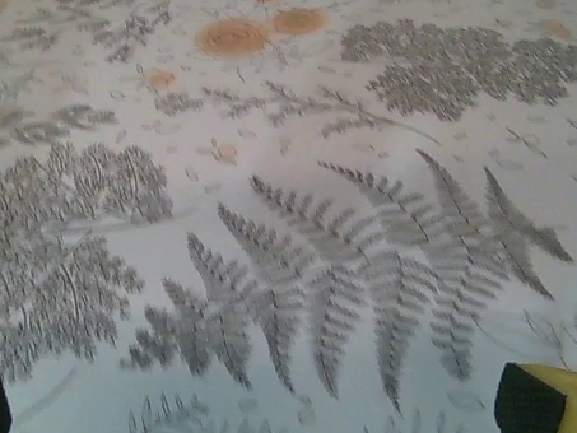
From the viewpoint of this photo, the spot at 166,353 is 15.4 cm away.
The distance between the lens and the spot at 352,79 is 25.0 cm.
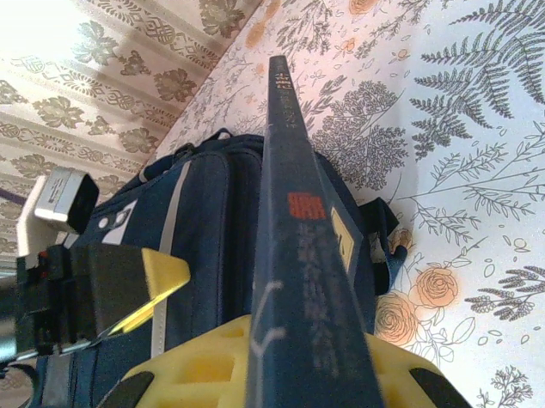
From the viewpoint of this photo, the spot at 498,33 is 23.1 cm away.
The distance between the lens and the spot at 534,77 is 20.9 cm.
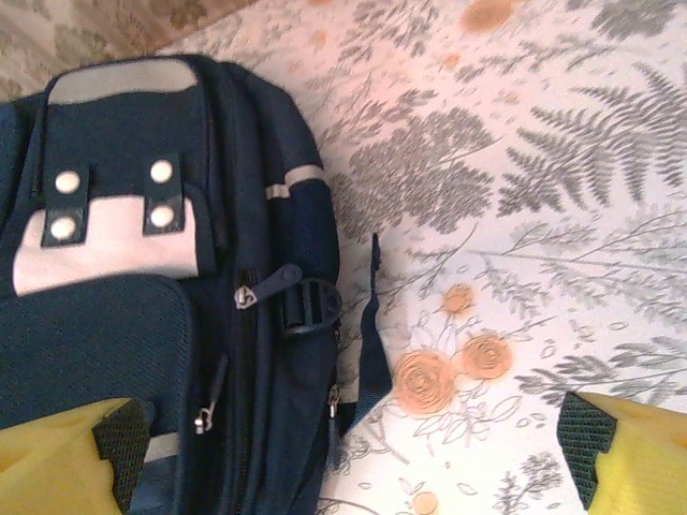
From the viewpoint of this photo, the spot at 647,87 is 27.9 cm away.
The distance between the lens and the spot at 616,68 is 29.2 cm.
